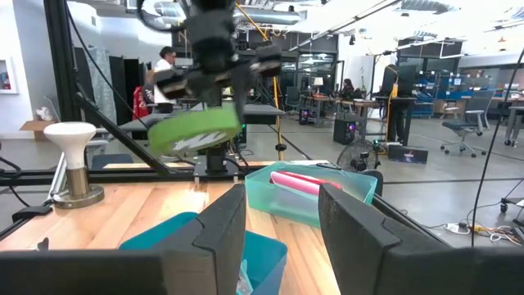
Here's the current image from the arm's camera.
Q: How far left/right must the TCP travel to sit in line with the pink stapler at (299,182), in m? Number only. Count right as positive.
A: +0.070
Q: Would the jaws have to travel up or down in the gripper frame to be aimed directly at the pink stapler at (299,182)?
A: down
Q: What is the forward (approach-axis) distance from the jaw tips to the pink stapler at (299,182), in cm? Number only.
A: 39.2
